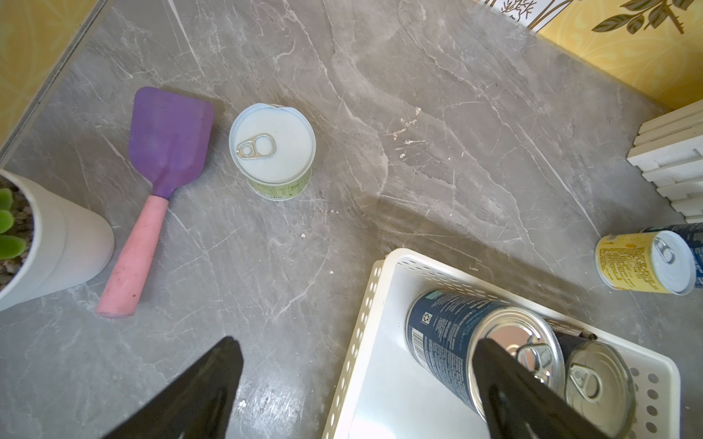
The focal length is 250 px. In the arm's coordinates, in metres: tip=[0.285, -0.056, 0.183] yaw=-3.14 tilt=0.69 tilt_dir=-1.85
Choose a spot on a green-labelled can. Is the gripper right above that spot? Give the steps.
Green-labelled can: at (272, 150)
Going straight down, the gripper lands at: (316, 294)
Gap right in the image ≈ -0.048 m
Gap up in the image ≈ 0.127 m
Image right, in the arm's axes = (cos(yaw), sin(yaw)) = (cos(-3.14), sin(-3.14)) = (-1.000, -0.002)
Image up, in the arm's axes = (-sin(yaw), cos(yaw)) = (0.002, -1.000)
Move = gap right · image right + gap up · image up = -0.048 · (-1.000, -0.002) + 0.127 · (0.002, -1.000) = (0.048, -0.127) m
Target = tip + move = (0.285, -0.056) + (0.048, -0.127) = (0.333, -0.183) m
Length of the move = √(0.048² + (-0.127)²) = 0.136 m
Lined up (within 0.02 m)? 0.136 ≥ 0.02, so no
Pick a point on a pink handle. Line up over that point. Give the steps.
Pink handle: at (138, 252)
Going straight down, the gripper lands at: (316, 294)
Gap right in the image ≈ -0.160 m
Gap up in the image ≈ 0.041 m
Image right, in the arm's axes = (cos(yaw), sin(yaw)) = (cos(-3.14), sin(-3.14)) = (-1.000, -0.002)
Image up, in the arm's axes = (-sin(yaw), cos(yaw)) = (0.002, -1.000)
Move = gap right · image right + gap up · image up = -0.160 · (-1.000, -0.002) + 0.041 · (0.002, -1.000) = (0.160, -0.041) m
Target = tip + move = (0.285, -0.056) + (0.160, -0.041) = (0.445, -0.097) m
Length of the move = √(0.160² + (-0.041)²) = 0.165 m
Lined up to begin with (within 0.02 m)? 0.165 ≥ 0.02, so no
